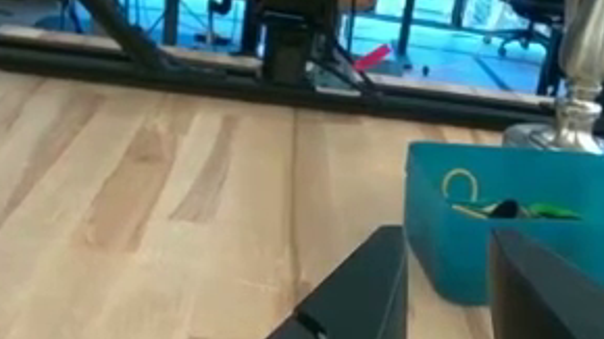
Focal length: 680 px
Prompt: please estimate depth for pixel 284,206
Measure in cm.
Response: Pixel 284,206 sits about 53.1 cm away.

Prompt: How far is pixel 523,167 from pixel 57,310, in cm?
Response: Best guess: 34.4 cm.

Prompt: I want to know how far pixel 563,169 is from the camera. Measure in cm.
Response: Depth: 53.0 cm.

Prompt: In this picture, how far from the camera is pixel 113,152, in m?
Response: The depth is 0.590 m.

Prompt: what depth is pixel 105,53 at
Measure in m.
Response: I'd say 0.781 m.

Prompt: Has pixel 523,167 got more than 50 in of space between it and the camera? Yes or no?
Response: No

